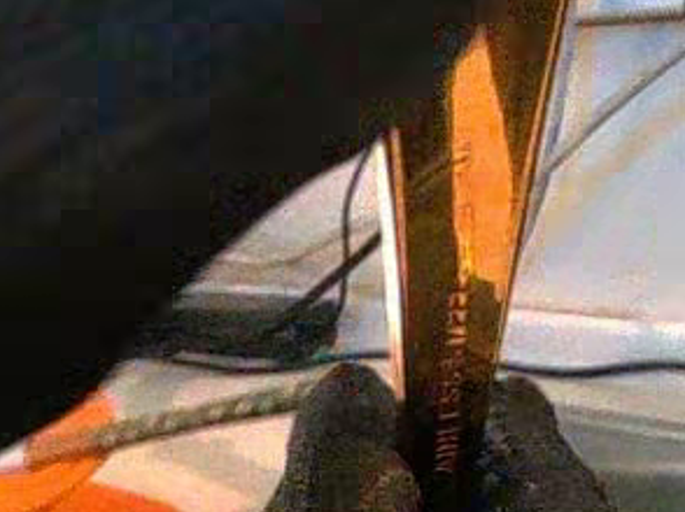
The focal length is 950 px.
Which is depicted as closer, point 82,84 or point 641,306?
point 82,84

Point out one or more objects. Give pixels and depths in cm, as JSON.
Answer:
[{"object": "thin metal utensil", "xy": [485, 150], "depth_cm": 7.9}]

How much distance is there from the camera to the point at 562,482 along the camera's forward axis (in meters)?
0.075

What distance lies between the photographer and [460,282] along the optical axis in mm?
80

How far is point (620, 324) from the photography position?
1.735 feet

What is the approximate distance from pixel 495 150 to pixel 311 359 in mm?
523

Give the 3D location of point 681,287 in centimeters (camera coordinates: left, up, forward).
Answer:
(-18.9, -1.8, 51.3)

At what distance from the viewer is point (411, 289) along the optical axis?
0.080 metres

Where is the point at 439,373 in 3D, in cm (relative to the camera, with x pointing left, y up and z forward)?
(-0.9, -1.1, 8.3)

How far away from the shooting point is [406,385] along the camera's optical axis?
83 millimetres

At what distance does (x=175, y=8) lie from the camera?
47mm

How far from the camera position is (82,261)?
4.5 centimetres

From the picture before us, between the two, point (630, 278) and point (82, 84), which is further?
point (630, 278)

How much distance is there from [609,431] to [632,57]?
197 millimetres

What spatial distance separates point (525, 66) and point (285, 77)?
0.088 feet

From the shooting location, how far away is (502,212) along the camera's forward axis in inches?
3.14

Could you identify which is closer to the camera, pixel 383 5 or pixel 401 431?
pixel 383 5
